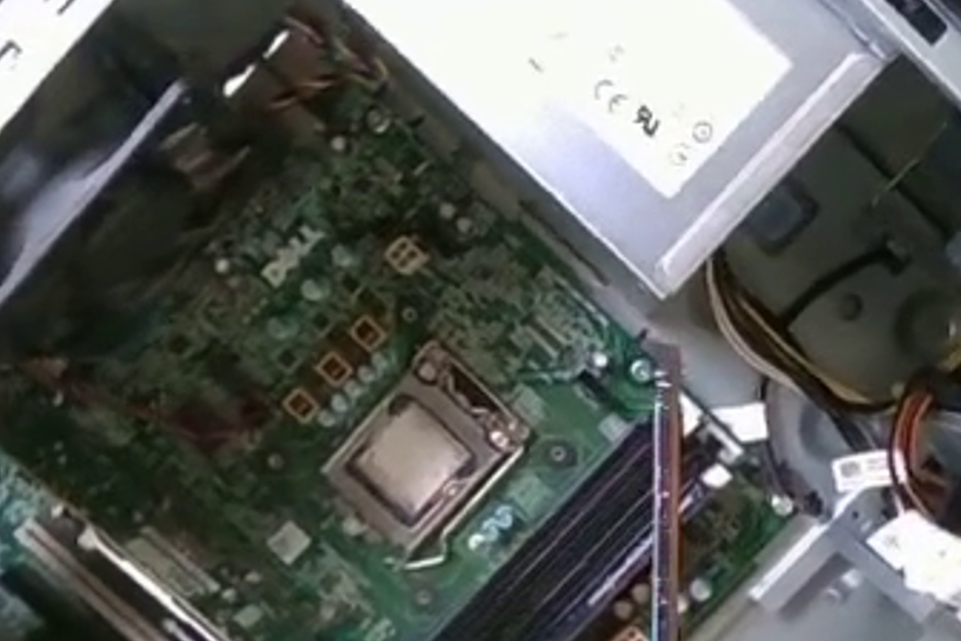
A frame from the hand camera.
> Going from the square processor socket seen at [444, 436] to the green motherboard seen at [347, 407], what are the camera-frame left/right, up/down and forward/back distances?
a: left by 1.4 inches; up by 0.4 inches; back by 0.1 inches
b: right by 1.4 inches; up by 0.4 inches; back by 0.1 inches
a
> In this gripper camera view, is the square processor socket too wide to fit between fingers that open to 1.8 inches?
a: Yes
b: No
a
